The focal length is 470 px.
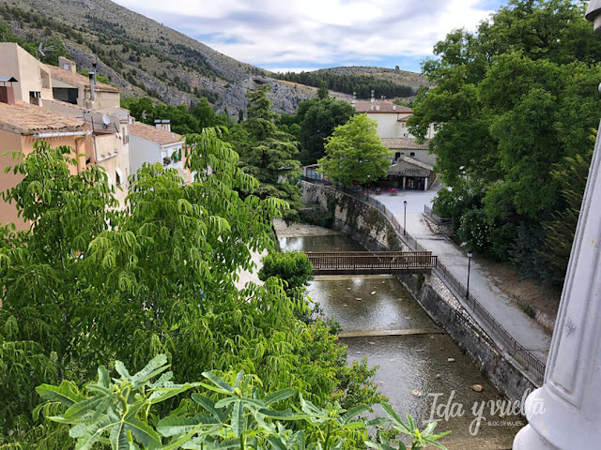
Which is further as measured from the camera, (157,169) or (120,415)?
(157,169)

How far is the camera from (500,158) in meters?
23.5

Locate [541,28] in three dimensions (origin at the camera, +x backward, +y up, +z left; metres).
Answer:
(-20.36, 8.49, -10.40)

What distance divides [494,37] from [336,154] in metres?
21.5

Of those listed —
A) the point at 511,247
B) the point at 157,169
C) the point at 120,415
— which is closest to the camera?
the point at 120,415

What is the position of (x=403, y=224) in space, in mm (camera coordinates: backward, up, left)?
(-32625, 32, -7111)

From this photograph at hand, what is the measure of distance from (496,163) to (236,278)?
21138mm

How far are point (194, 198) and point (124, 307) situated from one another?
4.52 feet

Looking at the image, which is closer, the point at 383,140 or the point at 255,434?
the point at 255,434

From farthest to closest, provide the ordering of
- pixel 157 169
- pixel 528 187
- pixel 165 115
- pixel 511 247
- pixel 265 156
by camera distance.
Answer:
pixel 165 115
pixel 265 156
pixel 511 247
pixel 528 187
pixel 157 169

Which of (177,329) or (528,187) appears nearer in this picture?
(177,329)

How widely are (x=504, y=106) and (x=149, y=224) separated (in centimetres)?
1934

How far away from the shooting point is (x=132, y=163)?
1077 inches

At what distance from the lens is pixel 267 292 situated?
5.48m

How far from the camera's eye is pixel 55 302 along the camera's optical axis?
17.7 ft

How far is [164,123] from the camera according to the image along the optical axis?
1502 inches

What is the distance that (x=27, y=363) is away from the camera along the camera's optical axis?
14.9ft

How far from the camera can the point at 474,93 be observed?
23.7 metres

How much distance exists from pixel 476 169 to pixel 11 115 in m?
21.1

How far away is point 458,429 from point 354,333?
7.01 m

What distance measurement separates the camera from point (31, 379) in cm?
475

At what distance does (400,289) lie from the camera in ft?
84.7

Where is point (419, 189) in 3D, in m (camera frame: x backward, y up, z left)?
(-47.44, 3.54, -11.95)
